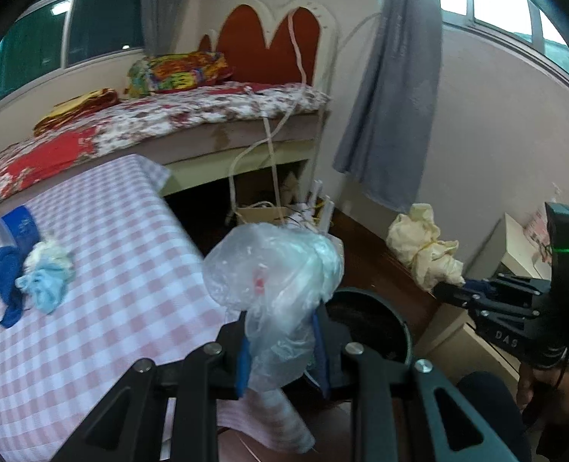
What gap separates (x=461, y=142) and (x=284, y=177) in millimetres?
748

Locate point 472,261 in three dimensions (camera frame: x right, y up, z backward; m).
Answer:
(0.643, -0.093, -0.603)

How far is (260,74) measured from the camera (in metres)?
1.003

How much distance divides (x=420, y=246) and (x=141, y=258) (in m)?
0.283

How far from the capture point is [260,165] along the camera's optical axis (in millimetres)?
815

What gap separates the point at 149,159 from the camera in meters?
0.525

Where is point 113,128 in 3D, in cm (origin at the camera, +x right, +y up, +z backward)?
(-42.6, 26.7, -42.7)

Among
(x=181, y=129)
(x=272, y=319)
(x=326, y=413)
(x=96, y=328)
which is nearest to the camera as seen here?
(x=272, y=319)

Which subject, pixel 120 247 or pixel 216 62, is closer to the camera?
pixel 120 247

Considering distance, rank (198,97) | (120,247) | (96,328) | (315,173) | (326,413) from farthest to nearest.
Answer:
(315,173), (198,97), (326,413), (120,247), (96,328)

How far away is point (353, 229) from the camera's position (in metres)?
0.979

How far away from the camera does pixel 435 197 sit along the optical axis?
25.99 inches

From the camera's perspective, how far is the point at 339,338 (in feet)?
0.278

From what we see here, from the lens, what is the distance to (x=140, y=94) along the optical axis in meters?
1.003

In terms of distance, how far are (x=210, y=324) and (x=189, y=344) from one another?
2.4 centimetres

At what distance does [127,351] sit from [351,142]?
0.728 metres

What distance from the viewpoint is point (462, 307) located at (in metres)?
0.151

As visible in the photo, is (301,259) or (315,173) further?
(315,173)

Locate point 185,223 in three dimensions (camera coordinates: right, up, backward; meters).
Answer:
(-0.426, 0.039, -0.947)

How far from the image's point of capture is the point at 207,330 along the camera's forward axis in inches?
6.33

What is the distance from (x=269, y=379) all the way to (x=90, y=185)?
463 mm

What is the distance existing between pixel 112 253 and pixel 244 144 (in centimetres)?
59.1
